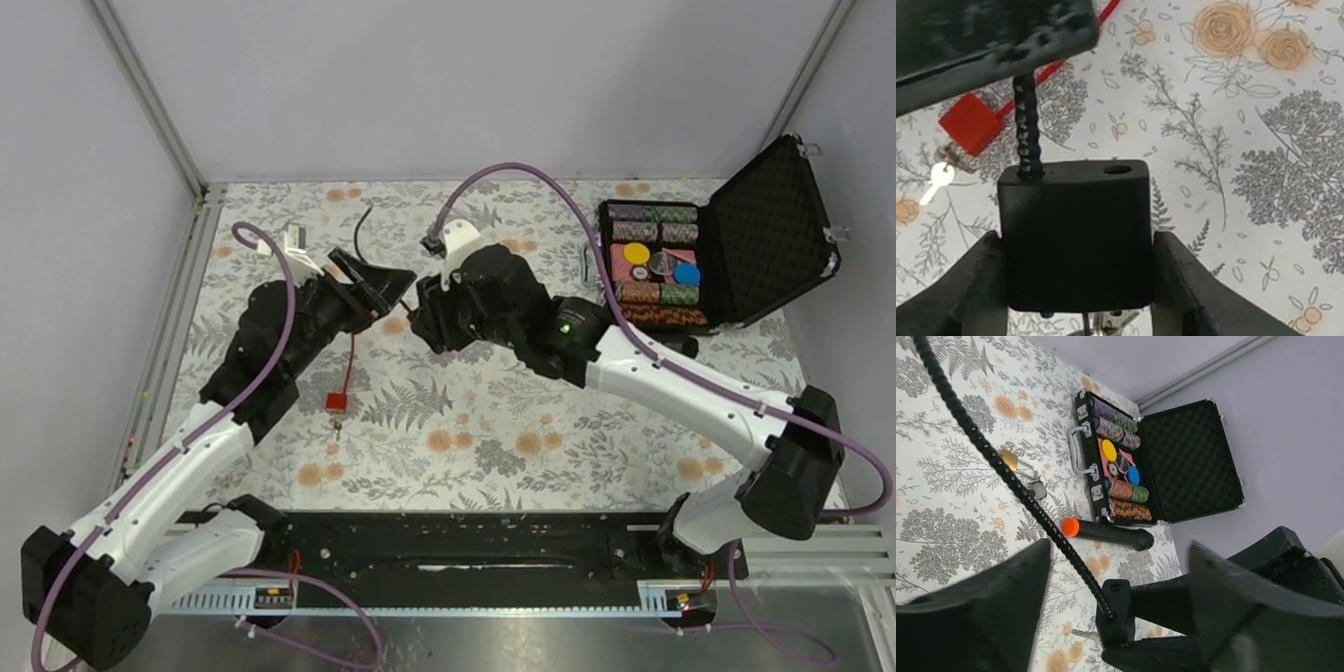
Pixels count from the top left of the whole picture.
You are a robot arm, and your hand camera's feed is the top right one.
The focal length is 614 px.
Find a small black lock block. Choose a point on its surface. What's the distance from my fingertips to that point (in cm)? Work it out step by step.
Where the fingertips would meet: at (1079, 246), depth ≈ 14.9 cm
Small black lock block: at (1074, 234), depth ≈ 13.1 cm
Forward = object depth − fingertip depth = 13.1 − 14.9 = -1.8 cm
Right of the fingertips ≈ -0.1 cm
Down from the fingertips ≈ -0.5 cm
Total distance = √(forward² + right² + down²) = √((-1.8)² + (-0.1)² + (-0.5)²) = 1.9 cm
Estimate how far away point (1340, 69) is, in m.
0.378
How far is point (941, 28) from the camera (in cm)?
8.0
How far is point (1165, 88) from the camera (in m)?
0.401
